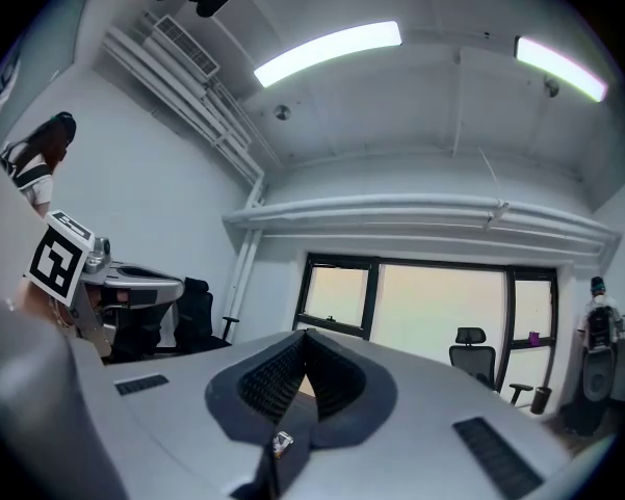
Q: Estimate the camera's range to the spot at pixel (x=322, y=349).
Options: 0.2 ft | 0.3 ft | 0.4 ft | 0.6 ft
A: 0.3 ft
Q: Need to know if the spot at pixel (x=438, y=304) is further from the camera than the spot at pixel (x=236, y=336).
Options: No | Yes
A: No
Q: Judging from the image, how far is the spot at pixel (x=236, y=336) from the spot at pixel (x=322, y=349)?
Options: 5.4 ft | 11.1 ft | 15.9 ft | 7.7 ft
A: 7.7 ft
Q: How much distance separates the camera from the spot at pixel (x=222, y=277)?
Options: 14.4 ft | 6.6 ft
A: 6.6 ft
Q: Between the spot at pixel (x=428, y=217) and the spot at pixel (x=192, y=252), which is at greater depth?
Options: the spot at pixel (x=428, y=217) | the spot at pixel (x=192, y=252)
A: the spot at pixel (x=192, y=252)
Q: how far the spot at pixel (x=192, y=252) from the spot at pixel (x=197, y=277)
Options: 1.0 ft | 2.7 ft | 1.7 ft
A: 1.0 ft
